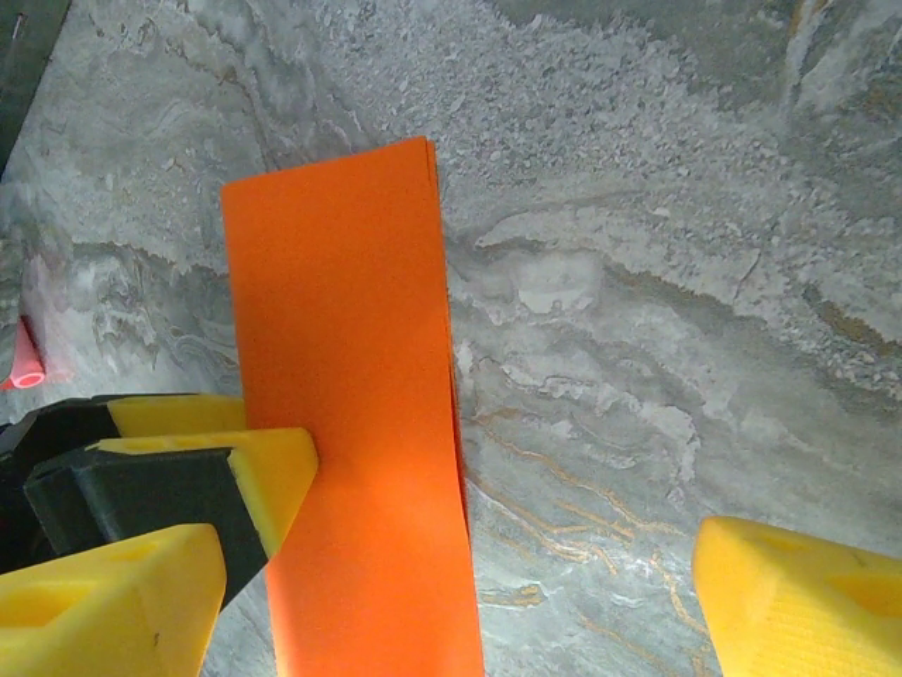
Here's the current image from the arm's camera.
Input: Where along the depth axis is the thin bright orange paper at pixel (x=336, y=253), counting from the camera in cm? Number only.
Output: 18.4
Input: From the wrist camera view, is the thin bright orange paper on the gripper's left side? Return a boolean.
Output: true
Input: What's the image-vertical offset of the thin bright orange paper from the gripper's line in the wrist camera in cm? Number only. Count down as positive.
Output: -1.9
